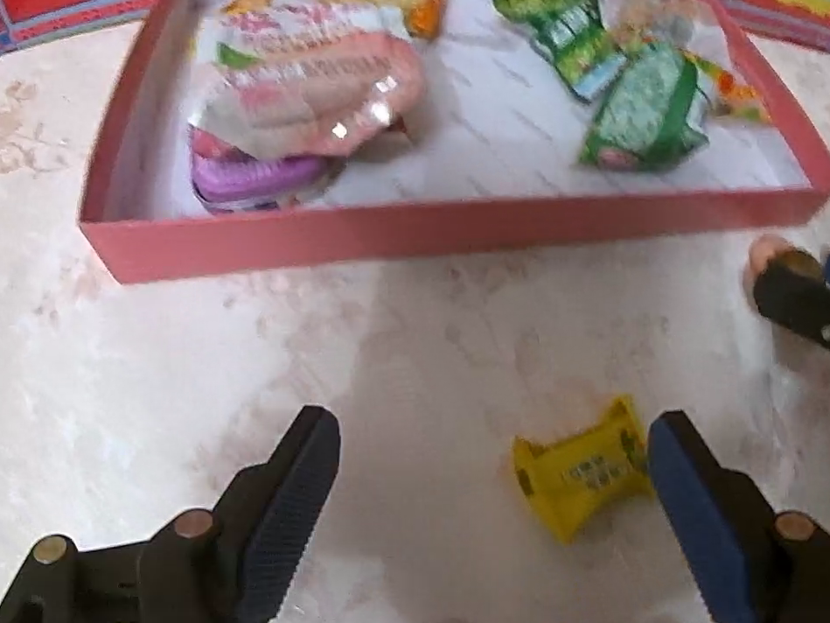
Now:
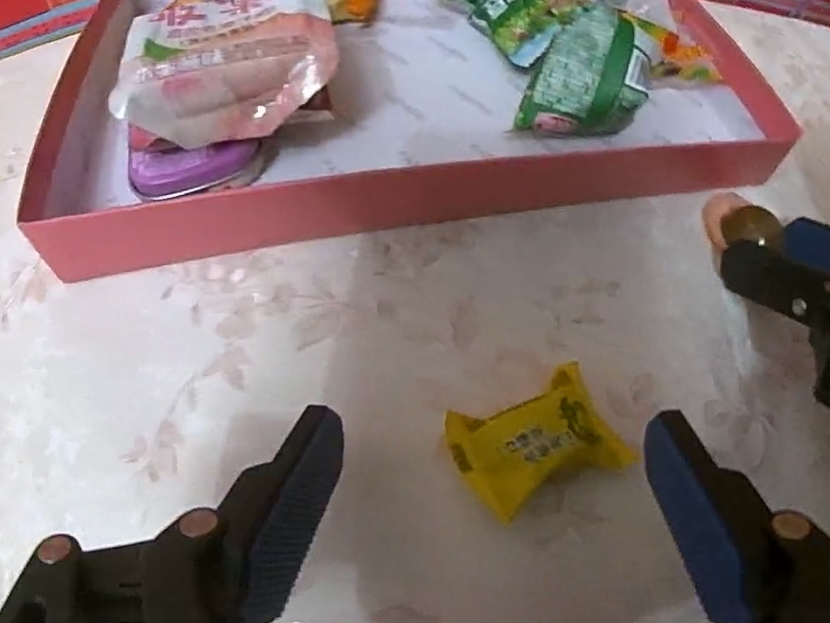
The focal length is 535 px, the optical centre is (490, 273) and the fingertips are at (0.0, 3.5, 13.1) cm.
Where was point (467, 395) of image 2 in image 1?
[527, 422]
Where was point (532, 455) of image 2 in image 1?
[593, 482]
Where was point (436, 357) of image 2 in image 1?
[500, 384]
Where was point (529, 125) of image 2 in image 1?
[593, 159]
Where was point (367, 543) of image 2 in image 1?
[427, 559]
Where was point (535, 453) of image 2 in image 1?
[596, 481]
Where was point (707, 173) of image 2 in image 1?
[755, 214]
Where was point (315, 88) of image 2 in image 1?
[395, 111]
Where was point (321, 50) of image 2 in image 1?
[402, 74]
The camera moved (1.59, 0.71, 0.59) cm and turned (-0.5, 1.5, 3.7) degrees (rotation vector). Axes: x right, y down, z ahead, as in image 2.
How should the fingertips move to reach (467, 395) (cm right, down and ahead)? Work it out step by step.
Same point in image 1: (527, 422)
Lens distortion: small
Corrected for the turn = (527, 422) rotated by (0.5, -1.5, -3.7) degrees = (522, 415)
Disparity in x = 522 - 467 = 55 px
Pixels from centre = 522 - 490 = 32 px
Depth = (focal length * move right - pixels from centre * move ahead) / disparity = (535 * 1.59 - 32 * 0.59) / 55 = (850.65 - 18.88) / 55 = 831.77 / 55 = 15.1 cm
Right of the camera = (x - centre x) * depth / focal length = (467 - 490) * 15.1 / 535 = -0.6 cm
Down from the camera = (y - centre y) * depth / focal length = (395 - 273) * 15.1 / 535 = 3.4 cm
From the fingertips = (right, down, depth) - fingertips = (-0.6, 3.4, 15.1) - (0.0, 3.5, 13.1) = (-0.6, -0.1, 2.0) cm
Between the fingers? no
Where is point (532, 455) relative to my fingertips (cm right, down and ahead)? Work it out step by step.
Same point in image 1: (593, 482)
Lens distortion: too large to triangulate
Depth by eye: about 12.0 cm
Right of the camera: about 1.0 cm
Down from the camera: about 4.3 cm
From the fingertips = (right, down, depth) - fingertips = (1.0, 4.3, 12.0) - (0.0, 3.5, 13.1) = (1.0, 0.8, -1.1) cm
Between the fingers? yes
